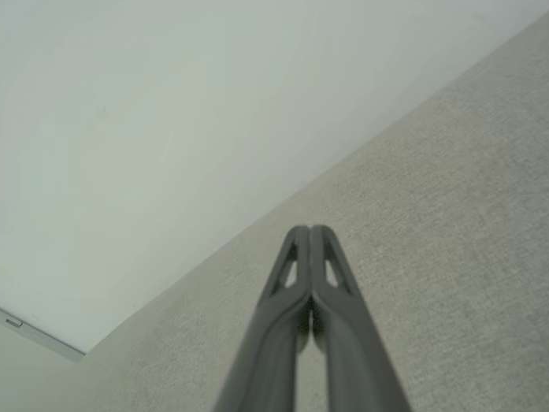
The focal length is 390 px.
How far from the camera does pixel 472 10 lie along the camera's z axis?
0.520m

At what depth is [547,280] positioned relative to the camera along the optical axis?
0.176m

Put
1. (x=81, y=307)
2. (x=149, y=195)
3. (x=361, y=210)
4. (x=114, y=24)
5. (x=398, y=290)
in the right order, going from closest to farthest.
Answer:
(x=398, y=290) → (x=361, y=210) → (x=114, y=24) → (x=149, y=195) → (x=81, y=307)

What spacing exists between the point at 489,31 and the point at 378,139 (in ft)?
0.909

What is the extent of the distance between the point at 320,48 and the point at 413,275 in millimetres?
437

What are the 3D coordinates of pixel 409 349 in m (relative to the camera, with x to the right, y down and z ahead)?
(0.074, 0.079, 0.205)

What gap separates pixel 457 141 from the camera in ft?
0.992

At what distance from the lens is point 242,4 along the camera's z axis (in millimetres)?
557

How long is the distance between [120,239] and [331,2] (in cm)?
60.9

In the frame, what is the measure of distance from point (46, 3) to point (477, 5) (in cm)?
62.3

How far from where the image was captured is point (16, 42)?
0.627m

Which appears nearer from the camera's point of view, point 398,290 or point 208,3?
point 398,290

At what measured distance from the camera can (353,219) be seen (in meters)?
0.335

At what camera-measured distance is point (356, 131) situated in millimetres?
636

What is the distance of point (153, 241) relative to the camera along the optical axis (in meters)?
0.825

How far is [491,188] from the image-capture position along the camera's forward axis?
0.240 m

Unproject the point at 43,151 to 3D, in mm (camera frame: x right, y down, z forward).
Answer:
(-421, -100, 735)

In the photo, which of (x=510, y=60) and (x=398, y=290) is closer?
(x=398, y=290)

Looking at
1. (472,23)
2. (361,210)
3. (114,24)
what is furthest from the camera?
(114,24)

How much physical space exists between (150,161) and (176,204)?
0.318 ft

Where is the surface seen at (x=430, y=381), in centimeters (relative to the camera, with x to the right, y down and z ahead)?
(7.8, 8.8, 18.6)

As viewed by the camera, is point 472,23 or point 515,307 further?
point 472,23

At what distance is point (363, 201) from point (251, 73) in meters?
0.351
